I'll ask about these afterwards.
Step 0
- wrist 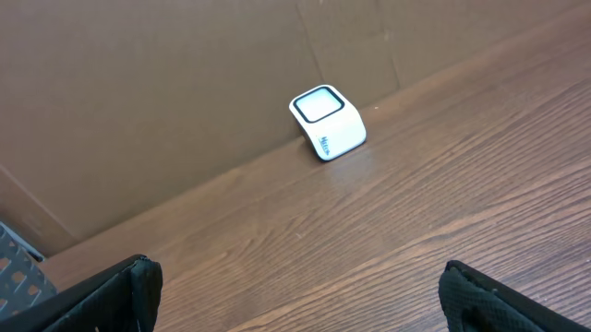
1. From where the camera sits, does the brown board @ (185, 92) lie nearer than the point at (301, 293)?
nope
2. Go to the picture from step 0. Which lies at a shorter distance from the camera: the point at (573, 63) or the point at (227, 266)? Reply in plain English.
Of the point at (573, 63) and the point at (227, 266), the shallower in depth is the point at (227, 266).
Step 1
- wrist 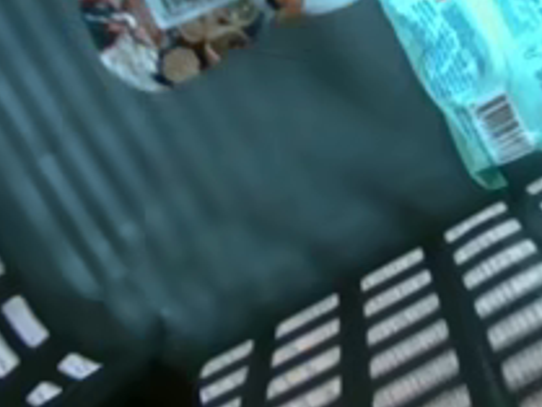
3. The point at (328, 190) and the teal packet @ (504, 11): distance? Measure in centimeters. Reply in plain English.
As the crow flies, the point at (328, 190) to the teal packet @ (504, 11) is 10.2 cm.
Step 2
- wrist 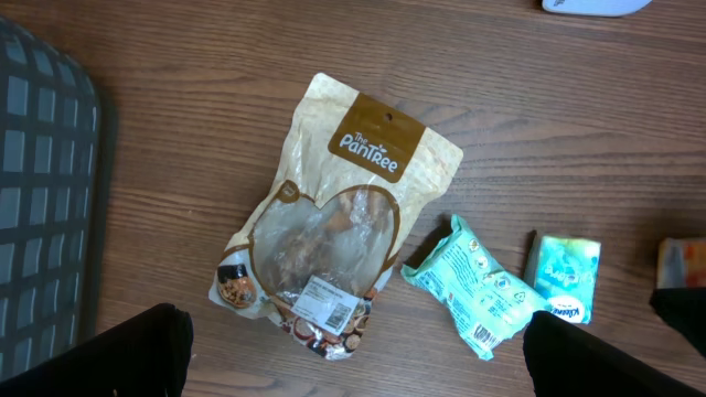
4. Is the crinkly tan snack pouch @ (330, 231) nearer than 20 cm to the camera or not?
nope
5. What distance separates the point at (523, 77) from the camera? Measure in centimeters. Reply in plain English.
From the viewpoint of this photo, the point at (523, 77) is 33.2 cm away.
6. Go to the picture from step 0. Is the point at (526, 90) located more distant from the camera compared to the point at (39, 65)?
nope
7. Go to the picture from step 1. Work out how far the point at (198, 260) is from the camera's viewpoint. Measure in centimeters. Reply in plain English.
The distance between the lens and the point at (198, 260) is 36.2 cm.
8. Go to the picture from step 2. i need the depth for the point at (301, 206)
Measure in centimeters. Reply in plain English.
The camera is separated from the point at (301, 206) by 31.8 cm.
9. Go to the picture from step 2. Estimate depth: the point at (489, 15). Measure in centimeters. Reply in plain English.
The camera is separated from the point at (489, 15) by 33.2 cm.
